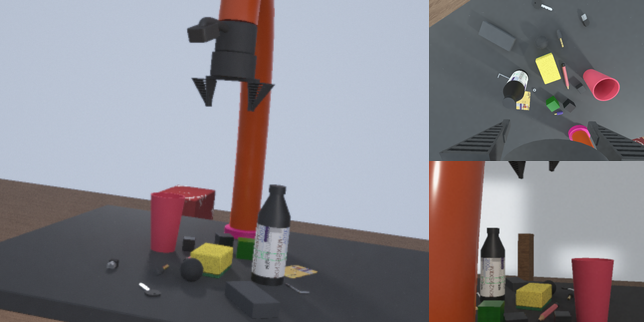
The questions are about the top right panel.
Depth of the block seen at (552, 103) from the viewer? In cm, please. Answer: Maybe 42.4cm.
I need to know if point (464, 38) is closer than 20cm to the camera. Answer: no
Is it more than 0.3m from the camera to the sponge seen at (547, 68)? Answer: yes
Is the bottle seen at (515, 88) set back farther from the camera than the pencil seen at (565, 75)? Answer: no
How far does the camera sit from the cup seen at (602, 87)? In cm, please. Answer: Looks like 36.8cm.
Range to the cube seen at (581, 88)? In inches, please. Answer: That's 16.1in.
